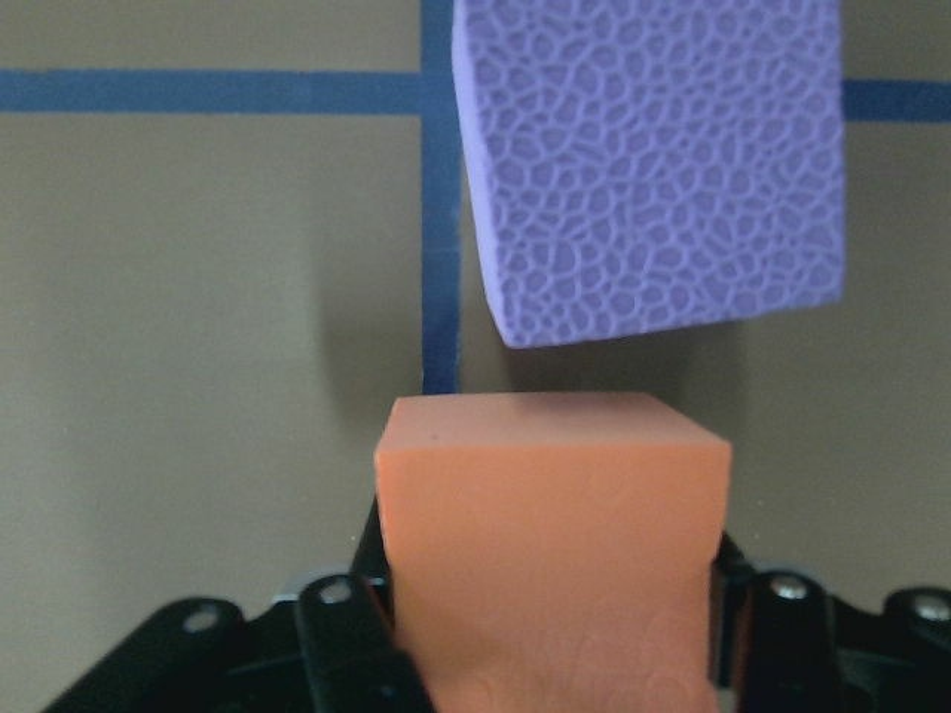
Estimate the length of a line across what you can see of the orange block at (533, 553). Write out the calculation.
Real size ≈ 5.6 cm
Opposite edges: (387, 553), (713, 553)
Size in the image = 713 - 387 = 326 px
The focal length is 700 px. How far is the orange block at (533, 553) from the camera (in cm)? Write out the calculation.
Distance = focal length × real size / size in the image = 700 × 5.6 / 326 = 12.0 cm
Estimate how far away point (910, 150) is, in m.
0.174
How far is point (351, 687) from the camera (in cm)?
8.2
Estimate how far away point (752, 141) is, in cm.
10.9
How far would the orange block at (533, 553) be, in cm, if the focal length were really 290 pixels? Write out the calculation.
Distance = focal length × real size / size in the image = 290 × 5.6 / 326 = 5.0 cm
